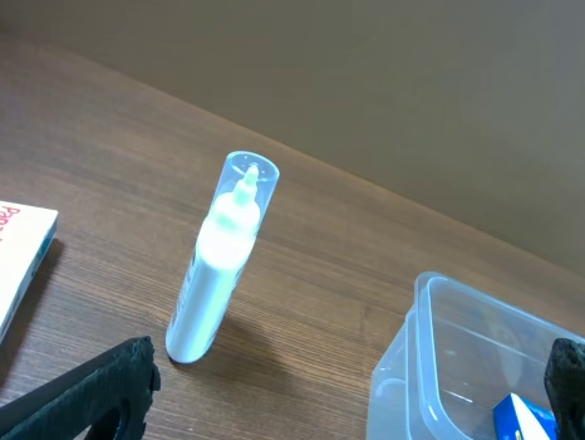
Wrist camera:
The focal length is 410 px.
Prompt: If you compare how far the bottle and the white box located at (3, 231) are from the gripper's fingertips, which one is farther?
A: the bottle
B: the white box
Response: B

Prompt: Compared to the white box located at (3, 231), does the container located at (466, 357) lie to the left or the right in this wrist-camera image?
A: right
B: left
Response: A

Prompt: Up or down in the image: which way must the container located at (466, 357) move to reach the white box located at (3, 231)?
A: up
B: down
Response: A

